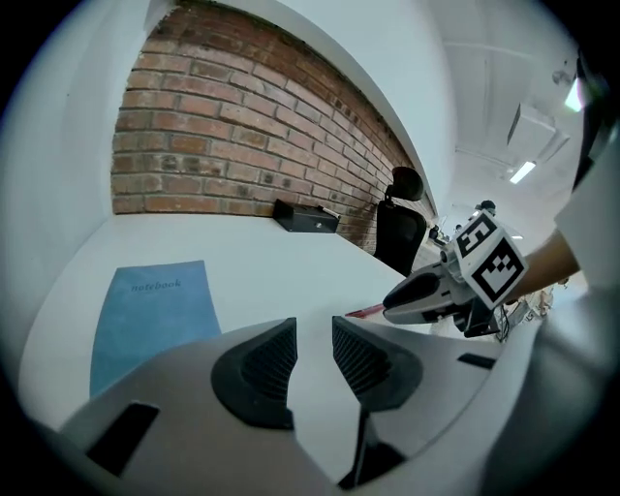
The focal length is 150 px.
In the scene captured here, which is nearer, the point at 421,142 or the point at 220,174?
the point at 220,174

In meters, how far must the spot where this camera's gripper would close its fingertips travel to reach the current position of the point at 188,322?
0.145

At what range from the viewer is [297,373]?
0.416 feet

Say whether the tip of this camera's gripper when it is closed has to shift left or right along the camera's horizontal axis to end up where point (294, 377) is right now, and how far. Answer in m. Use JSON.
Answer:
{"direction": "left", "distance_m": 0.027}

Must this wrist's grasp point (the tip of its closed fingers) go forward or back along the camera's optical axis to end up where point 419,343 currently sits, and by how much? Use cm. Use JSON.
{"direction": "back", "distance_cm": 5.0}

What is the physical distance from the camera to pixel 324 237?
54.6 cm

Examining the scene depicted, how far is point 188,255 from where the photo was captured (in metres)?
0.224

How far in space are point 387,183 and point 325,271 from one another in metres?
1.036

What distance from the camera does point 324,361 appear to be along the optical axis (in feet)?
0.483

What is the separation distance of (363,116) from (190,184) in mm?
836

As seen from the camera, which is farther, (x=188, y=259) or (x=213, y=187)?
(x=213, y=187)

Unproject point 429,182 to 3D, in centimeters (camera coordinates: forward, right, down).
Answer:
(133.7, 132.4, -71.6)

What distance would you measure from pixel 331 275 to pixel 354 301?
8.0cm

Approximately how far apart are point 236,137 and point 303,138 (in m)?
0.251

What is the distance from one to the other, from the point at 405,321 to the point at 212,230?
0.445 metres

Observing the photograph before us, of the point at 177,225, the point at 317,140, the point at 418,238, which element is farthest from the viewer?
the point at 418,238

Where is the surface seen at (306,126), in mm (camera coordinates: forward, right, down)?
(473, -25, -457)

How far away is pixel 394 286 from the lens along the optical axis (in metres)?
0.367

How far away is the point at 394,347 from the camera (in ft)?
0.200

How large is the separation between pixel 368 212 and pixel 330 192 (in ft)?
1.494

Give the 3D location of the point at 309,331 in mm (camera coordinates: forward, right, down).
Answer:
(181, -5, 117)

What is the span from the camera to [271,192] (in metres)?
0.526

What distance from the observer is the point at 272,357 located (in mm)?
75

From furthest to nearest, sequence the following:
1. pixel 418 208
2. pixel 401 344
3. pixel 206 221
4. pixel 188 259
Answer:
pixel 418 208, pixel 206 221, pixel 188 259, pixel 401 344

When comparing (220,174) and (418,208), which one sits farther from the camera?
(418,208)

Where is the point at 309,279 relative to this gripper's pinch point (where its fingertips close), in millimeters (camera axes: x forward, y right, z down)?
(178, -15, 15)

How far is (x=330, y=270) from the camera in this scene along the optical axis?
342 mm
